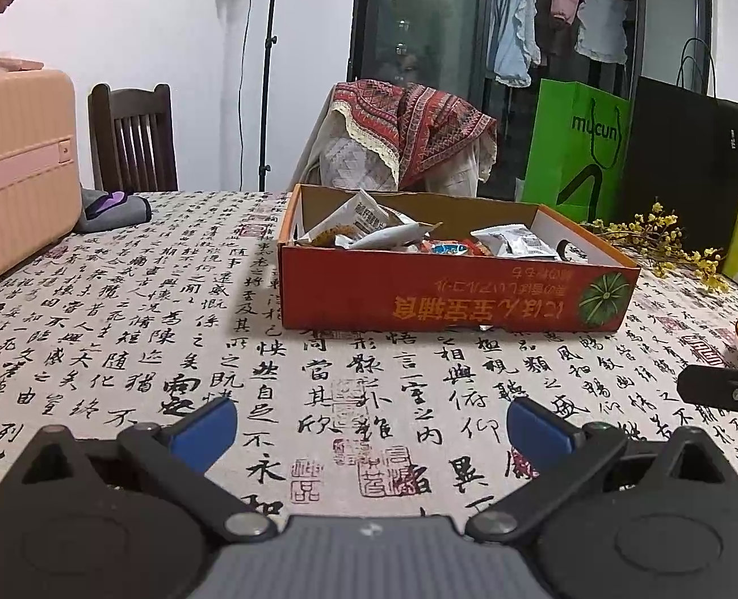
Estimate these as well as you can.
> Depth to the grey pouch at pixel (113, 207), please.
A) 30.6 cm B) 191.1 cm C) 103.8 cm D) 56.4 cm
D) 56.4 cm
> What's the straight distance from the open orange cardboard box at pixel (451, 293) over to the grey pouch at pixel (113, 207)?
A) 28.1 cm B) 53.6 cm C) 102.2 cm D) 195.1 cm
B) 53.6 cm
> If I'm looking through this camera, how far away is the open orange cardboard box at pixel (451, 293)?
A) 151.7 cm B) 70.8 cm C) 33.1 cm D) 15.4 cm
C) 33.1 cm
> How distant is the surface at (390, 127) from the surface at (222, 126)?
A) 147.1 cm B) 94.9 cm
B) 94.9 cm
> Compare the surface at (367, 408) with the surface at (222, 126): which one is closer to the camera?
A) the surface at (222, 126) B) the surface at (367, 408)
B) the surface at (367, 408)
